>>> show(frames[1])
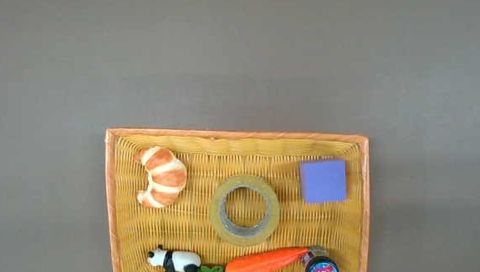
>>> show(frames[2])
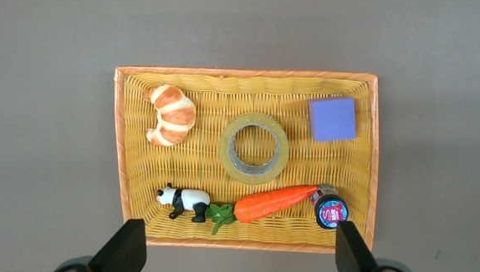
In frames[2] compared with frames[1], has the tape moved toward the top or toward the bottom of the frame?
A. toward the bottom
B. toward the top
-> B
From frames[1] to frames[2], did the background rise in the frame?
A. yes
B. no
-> A
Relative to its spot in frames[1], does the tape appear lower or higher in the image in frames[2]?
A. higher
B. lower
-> A
